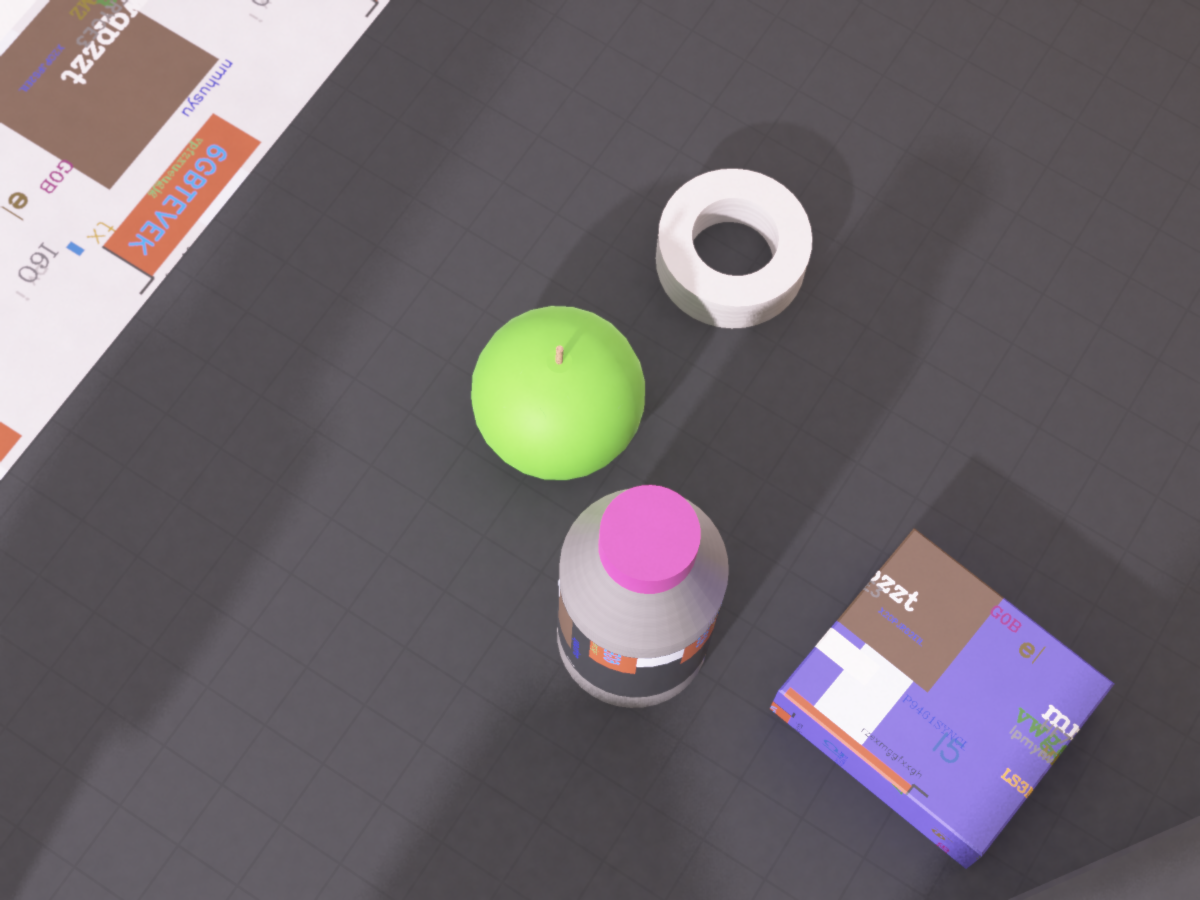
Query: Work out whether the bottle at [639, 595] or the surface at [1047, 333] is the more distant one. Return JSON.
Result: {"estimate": "surface at [1047, 333]"}
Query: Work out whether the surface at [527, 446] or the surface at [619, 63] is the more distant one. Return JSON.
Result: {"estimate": "surface at [619, 63]"}
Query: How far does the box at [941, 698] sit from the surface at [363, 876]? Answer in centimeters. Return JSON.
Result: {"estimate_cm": 20.1}
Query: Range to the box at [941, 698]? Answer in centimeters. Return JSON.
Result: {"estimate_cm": 65.5}
